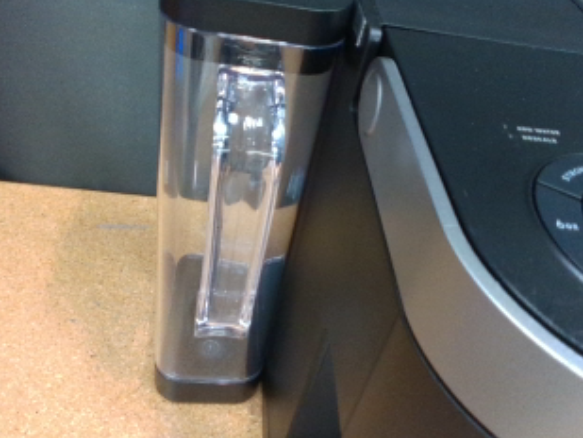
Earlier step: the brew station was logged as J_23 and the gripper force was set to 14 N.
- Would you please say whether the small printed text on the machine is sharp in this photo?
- No, the small printed text looks rather blurry and is hard to read.
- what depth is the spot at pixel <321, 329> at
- 259 millimeters.
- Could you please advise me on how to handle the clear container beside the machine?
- Please hold it steadily and keep it upright in case there is liquid inside, taking care not to crack or scratch the clear plastic.
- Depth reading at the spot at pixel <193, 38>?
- 227 millimeters.
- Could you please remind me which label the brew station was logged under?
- It was J_23.
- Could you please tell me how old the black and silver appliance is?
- I'm afraid the photo can't show how old the appliance is.
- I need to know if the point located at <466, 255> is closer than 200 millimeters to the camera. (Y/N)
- Y.
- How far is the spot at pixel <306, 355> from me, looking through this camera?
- 288 millimeters.
